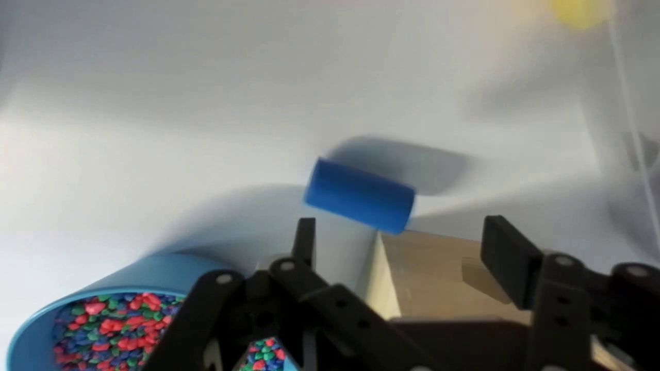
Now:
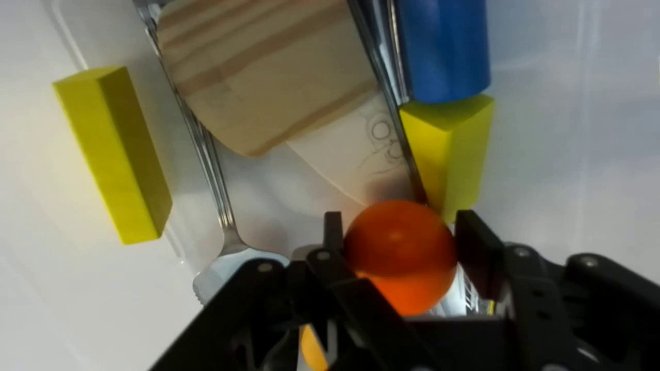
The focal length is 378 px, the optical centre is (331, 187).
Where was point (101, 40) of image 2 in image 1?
out of view
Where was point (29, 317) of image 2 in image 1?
[468, 39]
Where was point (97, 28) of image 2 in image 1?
out of view
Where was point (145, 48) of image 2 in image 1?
out of view
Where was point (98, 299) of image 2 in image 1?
[528, 20]
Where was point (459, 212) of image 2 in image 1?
on the gripper
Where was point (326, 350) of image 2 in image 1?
on the gripper
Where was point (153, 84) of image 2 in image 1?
out of view
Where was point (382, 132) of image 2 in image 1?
out of view
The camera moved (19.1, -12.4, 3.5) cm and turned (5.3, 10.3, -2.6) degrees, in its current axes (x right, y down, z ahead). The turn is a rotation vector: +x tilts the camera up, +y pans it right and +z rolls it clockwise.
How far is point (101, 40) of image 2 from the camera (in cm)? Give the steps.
In image 1: out of view, so can't triangulate
Depth by eye ≈ 14.5 cm
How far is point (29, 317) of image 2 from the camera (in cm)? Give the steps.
In image 1: (468, 39)
Lens distortion: small
With the camera's turn undone = (468, 39) rotated by (-5.3, -10.3, 2.6) degrees = (397, 88)
Disparity in x = 397 - 29 = 368 px
Pixels from centre = 397 - 331 = 66 px
Depth = (focal length · move right - pixels from centre · move ahead) / disparity = (378 · 19.1 - 66 · 3.5) / 368 = (7219.8 - 231) / 368 = 6988.8 / 368 = 19.0 cm
